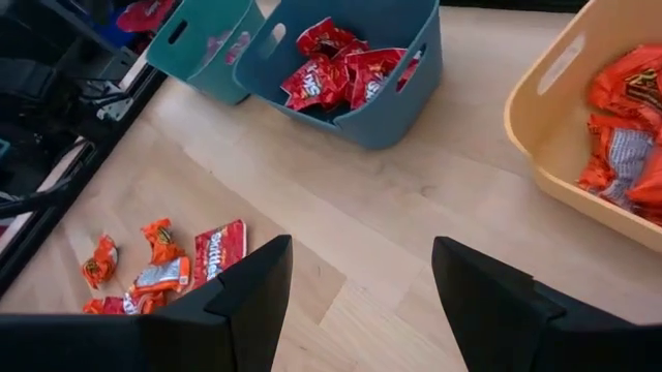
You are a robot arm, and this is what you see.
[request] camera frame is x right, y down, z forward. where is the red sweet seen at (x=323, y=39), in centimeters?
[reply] -1.1, -16.5, 37.0
